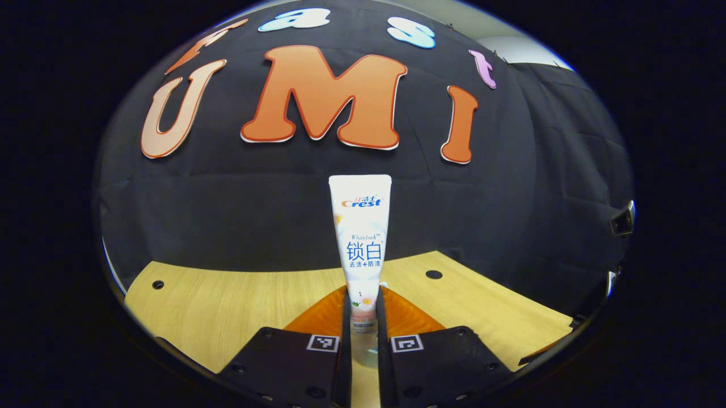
<question>Say how much deeper the spot at pixel x=503, y=207 sits than the spot at pixel x=219, y=131.</question>
<answer>about 399 mm</answer>
<question>How far is the desktop at x=226, y=306 located from the spot at pixel x=235, y=239?</question>
<answer>about 217 mm</answer>
<question>how far away is the desktop at x=226, y=306 from the camera in this shot</question>
<answer>about 291 mm</answer>
<question>Along the viewing direction, how far away is the spot at pixel x=361, y=308?</question>
<answer>about 117 mm</answer>
<question>the depth at the spot at pixel x=292, y=118?</question>
<answer>about 355 mm</answer>
<question>What is the distance between the camera and the spot at pixel x=426, y=95?</question>
<answer>about 444 mm</answer>
<question>What is the distance between the camera and the spot at pixel x=235, y=239?</question>
<answer>about 403 mm</answer>
